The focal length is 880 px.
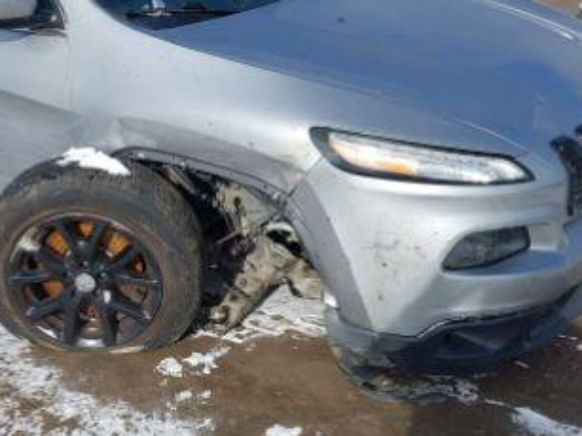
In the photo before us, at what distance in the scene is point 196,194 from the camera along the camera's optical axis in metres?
2.97

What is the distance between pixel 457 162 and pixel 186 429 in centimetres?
118

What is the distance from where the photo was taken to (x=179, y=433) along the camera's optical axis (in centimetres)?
278

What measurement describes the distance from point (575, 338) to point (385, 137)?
1389mm

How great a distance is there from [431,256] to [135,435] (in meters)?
1.08

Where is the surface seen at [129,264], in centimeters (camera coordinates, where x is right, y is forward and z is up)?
(-55, 297, -16)

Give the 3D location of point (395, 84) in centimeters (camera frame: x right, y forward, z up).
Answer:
(30, 263, 39)

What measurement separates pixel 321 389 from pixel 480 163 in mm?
1005

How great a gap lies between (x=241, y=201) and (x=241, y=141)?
0.39 metres

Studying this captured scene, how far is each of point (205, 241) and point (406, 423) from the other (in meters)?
0.87

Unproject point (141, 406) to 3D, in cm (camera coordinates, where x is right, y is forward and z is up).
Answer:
(-50, 290, -62)

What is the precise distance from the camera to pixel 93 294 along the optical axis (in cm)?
301

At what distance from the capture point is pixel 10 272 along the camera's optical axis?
9.84 feet

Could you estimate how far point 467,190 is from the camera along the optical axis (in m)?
2.47

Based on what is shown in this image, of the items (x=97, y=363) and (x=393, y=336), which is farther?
(x=97, y=363)

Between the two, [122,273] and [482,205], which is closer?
[482,205]

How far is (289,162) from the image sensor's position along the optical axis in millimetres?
2535

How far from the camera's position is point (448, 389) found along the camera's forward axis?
3067mm

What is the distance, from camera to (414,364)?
8.80ft

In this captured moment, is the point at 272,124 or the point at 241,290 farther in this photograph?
the point at 241,290

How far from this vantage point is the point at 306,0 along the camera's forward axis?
125 inches
